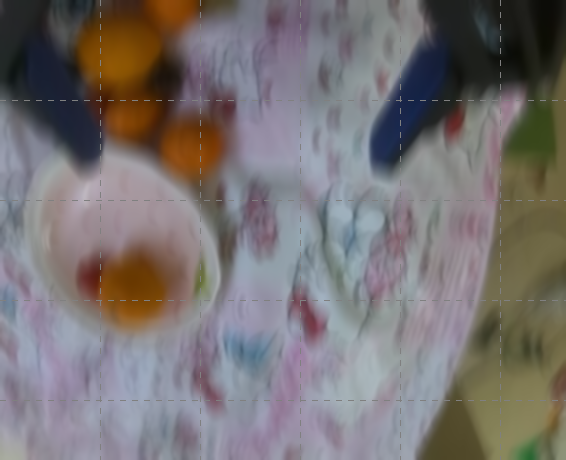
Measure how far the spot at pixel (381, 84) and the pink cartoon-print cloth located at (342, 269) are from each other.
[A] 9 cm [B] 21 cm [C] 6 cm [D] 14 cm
D
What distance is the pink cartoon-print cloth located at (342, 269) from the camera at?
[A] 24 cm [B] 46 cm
A
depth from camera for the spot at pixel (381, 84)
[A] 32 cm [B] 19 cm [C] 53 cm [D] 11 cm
B
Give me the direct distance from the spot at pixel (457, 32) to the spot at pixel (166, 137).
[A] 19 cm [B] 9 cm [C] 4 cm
A
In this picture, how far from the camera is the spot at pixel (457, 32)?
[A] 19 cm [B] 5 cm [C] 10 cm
B
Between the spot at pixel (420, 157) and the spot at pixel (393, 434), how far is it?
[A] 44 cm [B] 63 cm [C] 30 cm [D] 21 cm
C
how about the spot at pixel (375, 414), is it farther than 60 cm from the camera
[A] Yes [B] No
B
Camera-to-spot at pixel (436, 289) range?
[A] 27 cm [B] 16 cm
A
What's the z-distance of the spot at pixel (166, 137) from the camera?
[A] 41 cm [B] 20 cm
B
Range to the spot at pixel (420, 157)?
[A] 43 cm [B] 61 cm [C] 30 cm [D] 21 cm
D
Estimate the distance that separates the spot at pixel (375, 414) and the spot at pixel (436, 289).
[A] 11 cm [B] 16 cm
B
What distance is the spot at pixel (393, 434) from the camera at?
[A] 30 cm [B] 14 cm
A
